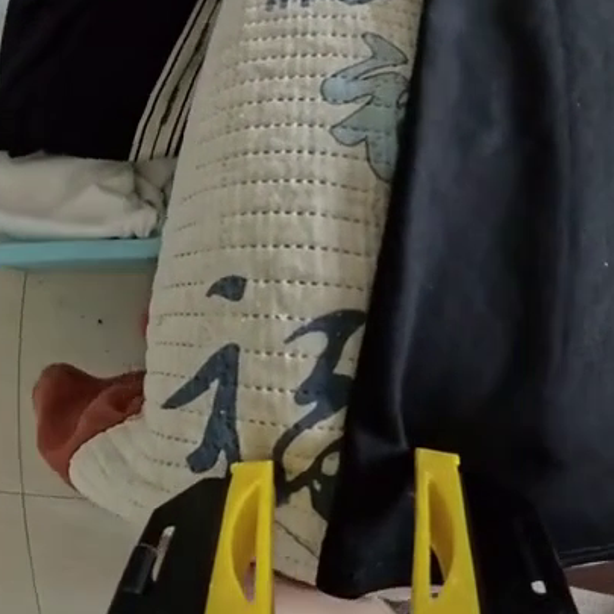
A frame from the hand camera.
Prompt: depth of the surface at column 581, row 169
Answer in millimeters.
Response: Close to 173 mm.

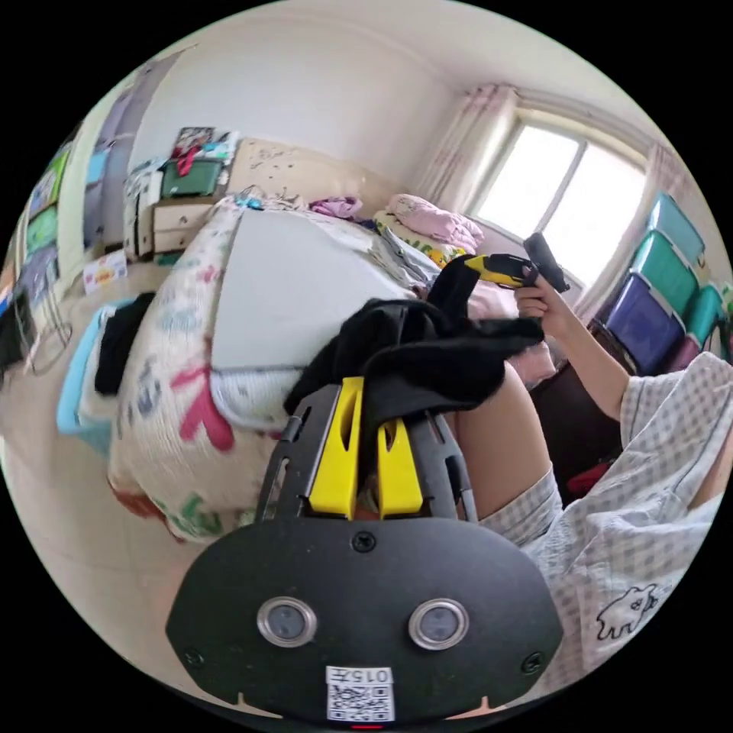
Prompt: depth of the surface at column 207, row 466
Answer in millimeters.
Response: Close to 157 mm.

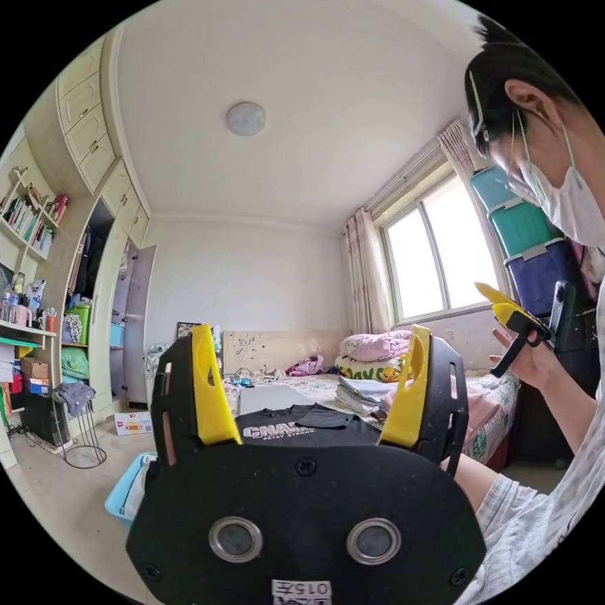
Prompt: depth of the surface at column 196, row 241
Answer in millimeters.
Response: Close to 2560 mm.

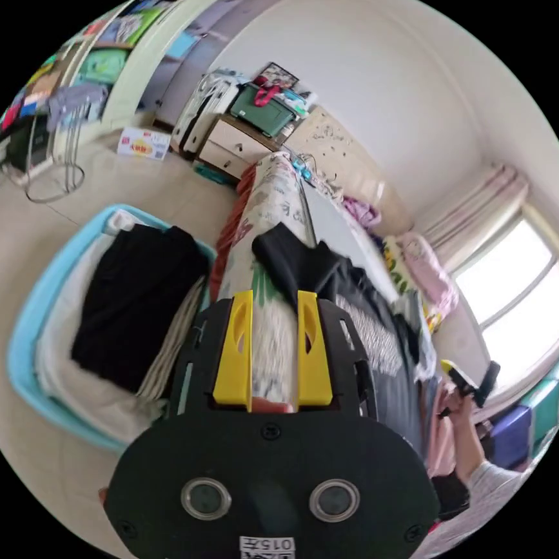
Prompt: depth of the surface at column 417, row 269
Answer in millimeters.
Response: Close to 1301 mm.

